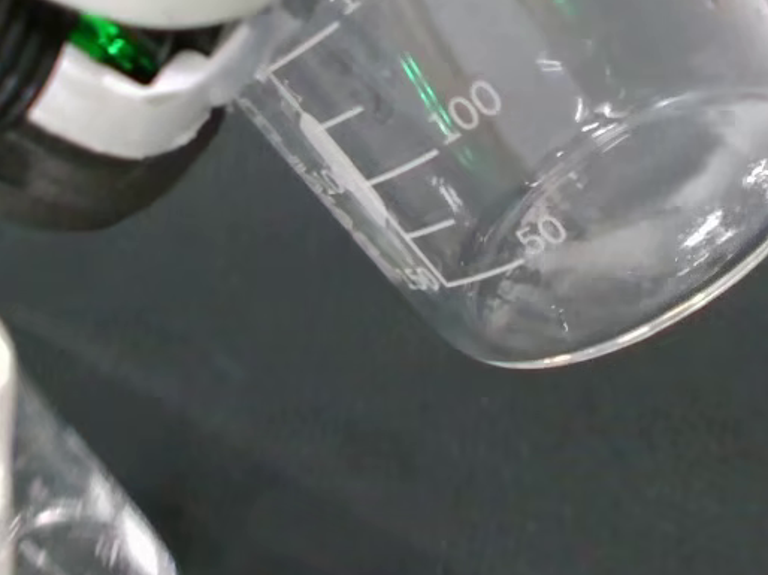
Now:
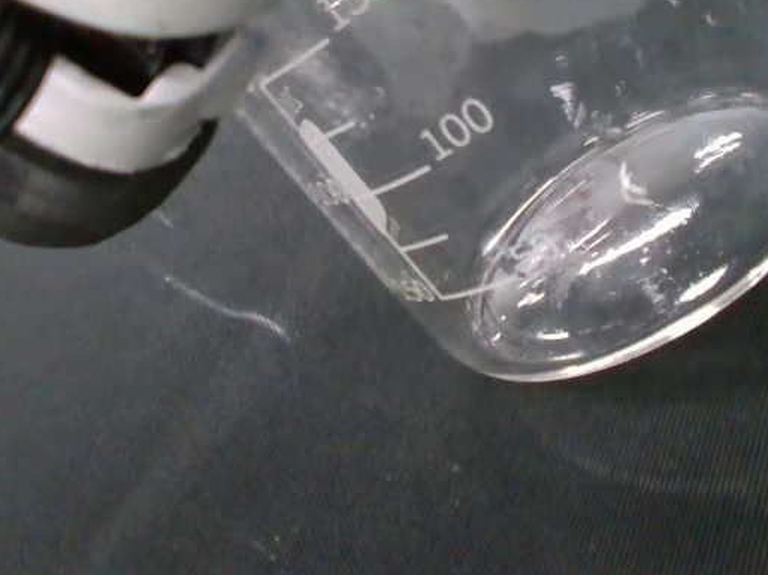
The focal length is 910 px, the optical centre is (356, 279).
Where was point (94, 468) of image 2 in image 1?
[349, 307]
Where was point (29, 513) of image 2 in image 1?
[301, 324]
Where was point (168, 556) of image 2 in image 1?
[422, 381]
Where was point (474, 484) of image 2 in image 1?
[627, 393]
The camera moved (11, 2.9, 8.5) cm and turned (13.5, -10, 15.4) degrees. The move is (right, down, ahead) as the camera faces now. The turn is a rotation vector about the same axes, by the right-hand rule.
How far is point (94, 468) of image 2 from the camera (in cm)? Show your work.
Same point in image 1: (349, 307)
Lens distortion: small
Corrected for the turn = (349, 307) rotated by (-13.5, 10, -15.4) degrees = (549, 506)
Disparity in x = 549 - 94 = 455 px
Pixels from centre = 549 - 356 = 193 px
Depth = (focal length · move right - pixels from centre · move ahead) / disparity = (910 · 11 - 193 · 8.5) / 455 = (10010 - 1640.5) / 455 = 8369.5 / 455 = 18.4 cm
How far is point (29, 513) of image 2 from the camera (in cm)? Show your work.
Same point in image 1: (301, 324)
Lens distortion: small
Corrected for the turn = (301, 324) rotated by (-13.5, 10, -15.4) degrees = (505, 536)
Disparity in x = 505 - 29 = 476 px
Pixels from centre = 505 - 356 = 149 px
Depth = (focal length · move right - pixels from centre · move ahead) / disparity = (910 · 11 - 149 · 8.5) / 476 = (10010 - 1266.5) / 476 = 8743.5 / 476 = 18.4 cm
